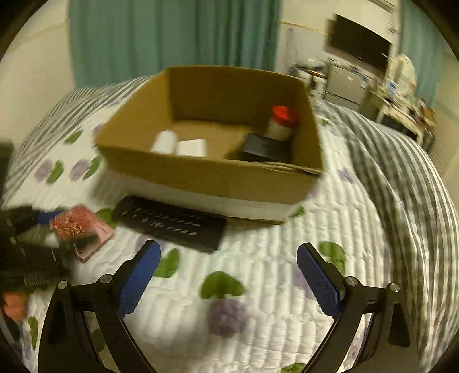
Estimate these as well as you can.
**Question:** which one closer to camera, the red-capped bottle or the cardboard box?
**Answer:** the cardboard box

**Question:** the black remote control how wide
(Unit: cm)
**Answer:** 4.2 cm

